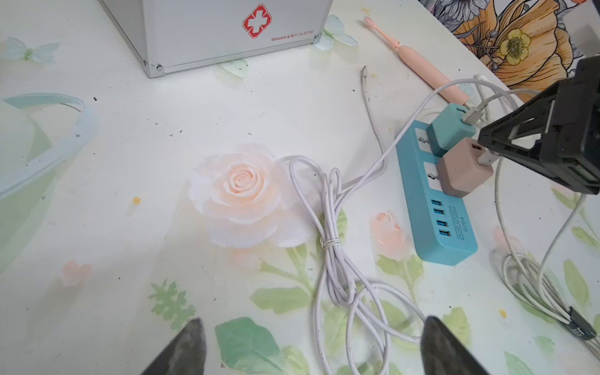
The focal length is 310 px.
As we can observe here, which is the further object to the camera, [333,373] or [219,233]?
[219,233]

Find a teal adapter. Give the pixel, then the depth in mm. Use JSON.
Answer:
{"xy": [450, 131], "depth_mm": 321}

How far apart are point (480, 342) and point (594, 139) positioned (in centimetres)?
18.9

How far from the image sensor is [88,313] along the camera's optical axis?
0.701ft

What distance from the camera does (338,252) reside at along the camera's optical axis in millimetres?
270

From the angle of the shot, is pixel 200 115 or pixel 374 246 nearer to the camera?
pixel 374 246

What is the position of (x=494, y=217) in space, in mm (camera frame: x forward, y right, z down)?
(369, 241, 34)

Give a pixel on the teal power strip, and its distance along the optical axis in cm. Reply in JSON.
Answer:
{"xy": [433, 207], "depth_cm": 30.5}

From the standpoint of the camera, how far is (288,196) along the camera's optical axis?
0.991 feet

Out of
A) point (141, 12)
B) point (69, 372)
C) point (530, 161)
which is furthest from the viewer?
point (141, 12)

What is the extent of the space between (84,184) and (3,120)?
3.44 inches

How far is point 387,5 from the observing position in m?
0.61

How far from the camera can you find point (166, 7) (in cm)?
27.8

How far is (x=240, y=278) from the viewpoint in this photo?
251 millimetres

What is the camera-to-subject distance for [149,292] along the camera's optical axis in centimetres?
22.9

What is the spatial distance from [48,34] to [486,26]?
76.6 centimetres

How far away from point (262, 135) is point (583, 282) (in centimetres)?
41.3

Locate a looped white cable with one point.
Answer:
(338, 268)

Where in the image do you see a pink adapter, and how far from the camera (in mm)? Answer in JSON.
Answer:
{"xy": [464, 173], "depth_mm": 296}

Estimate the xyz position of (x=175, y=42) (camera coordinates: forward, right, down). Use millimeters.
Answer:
(311, -125, -140)

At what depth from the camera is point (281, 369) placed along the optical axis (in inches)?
8.91
